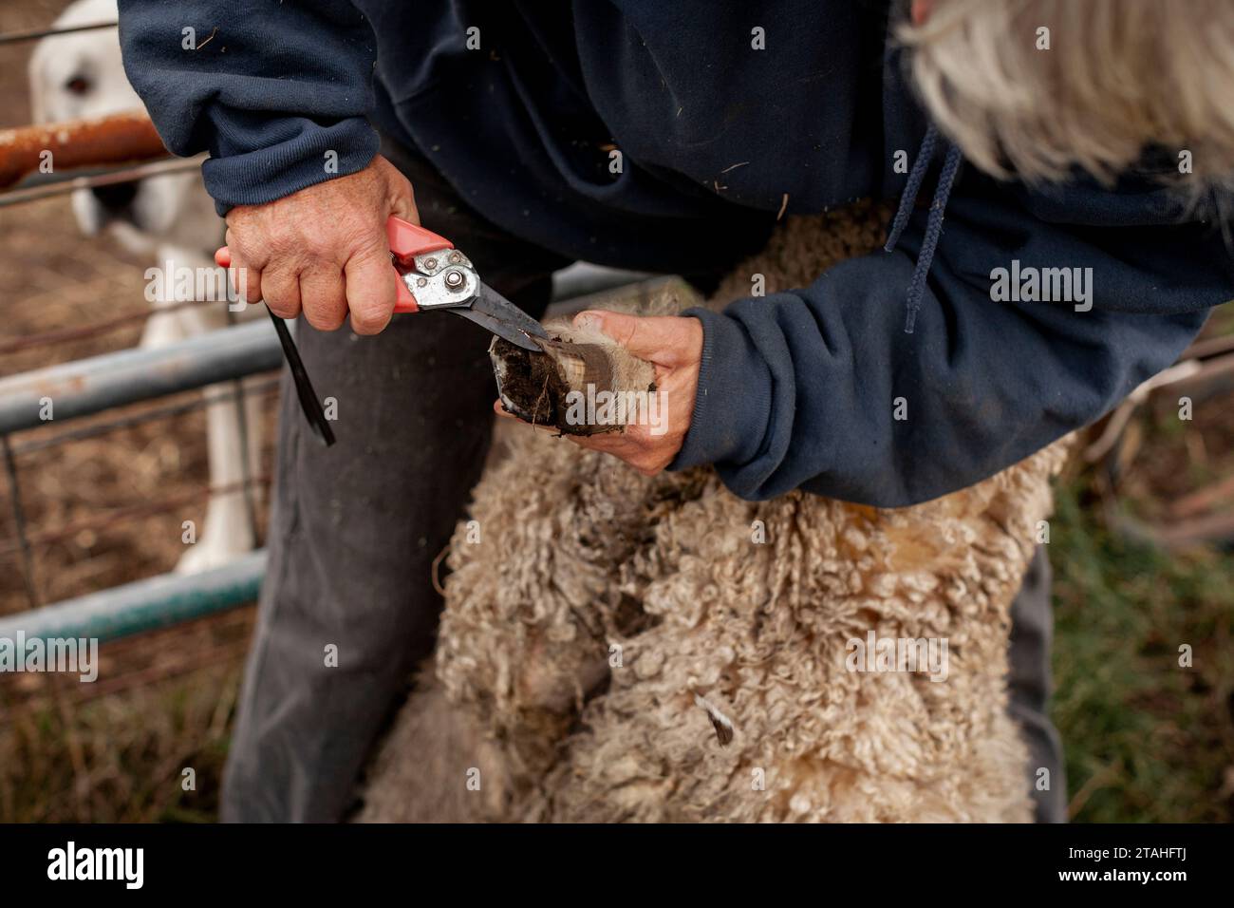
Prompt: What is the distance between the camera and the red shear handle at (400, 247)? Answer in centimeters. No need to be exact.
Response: approximately 94 centimeters

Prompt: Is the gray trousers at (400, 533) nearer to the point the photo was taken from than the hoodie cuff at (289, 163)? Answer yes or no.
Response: no

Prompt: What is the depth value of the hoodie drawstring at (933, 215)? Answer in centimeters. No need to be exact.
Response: approximately 94 centimeters

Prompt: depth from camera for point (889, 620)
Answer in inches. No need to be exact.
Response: approximately 41 inches

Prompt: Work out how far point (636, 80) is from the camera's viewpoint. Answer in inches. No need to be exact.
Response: approximately 38 inches

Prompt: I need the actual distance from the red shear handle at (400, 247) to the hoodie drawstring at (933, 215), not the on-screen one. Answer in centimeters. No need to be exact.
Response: approximately 29 centimeters

